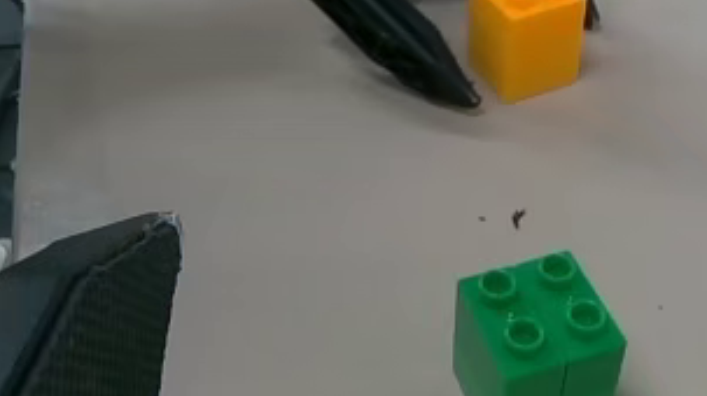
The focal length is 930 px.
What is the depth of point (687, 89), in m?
0.331
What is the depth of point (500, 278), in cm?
21.7
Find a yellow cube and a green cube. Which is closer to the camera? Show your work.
Yellow cube: at (528, 12), depth ~ 30.8 cm
Green cube: at (540, 345), depth ~ 20.1 cm
Comparison: 20.1 < 30.8
Closer to the camera: green cube
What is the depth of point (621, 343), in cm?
20.5
